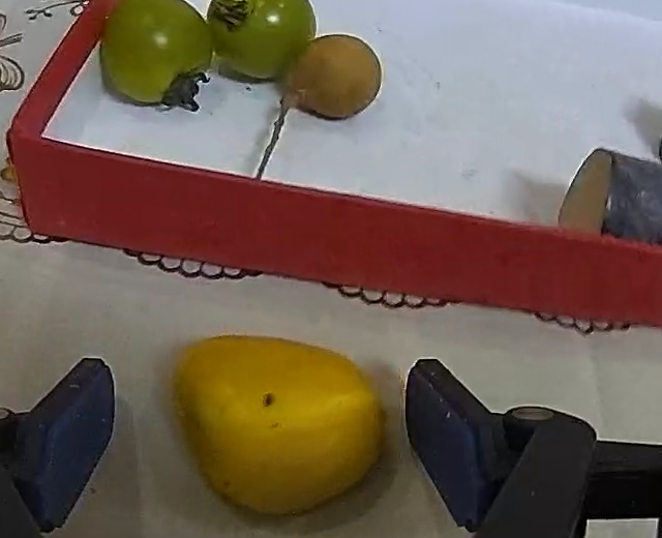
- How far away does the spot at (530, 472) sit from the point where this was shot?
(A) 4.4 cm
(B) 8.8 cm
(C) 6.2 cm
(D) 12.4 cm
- B
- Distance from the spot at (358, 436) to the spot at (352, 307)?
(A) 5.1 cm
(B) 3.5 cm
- A
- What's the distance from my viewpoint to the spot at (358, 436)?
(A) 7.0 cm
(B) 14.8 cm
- B
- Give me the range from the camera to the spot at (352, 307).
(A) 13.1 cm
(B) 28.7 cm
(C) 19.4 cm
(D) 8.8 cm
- C
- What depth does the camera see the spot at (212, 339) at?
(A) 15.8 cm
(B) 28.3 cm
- A
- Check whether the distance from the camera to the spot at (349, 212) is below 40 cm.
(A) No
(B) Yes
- B
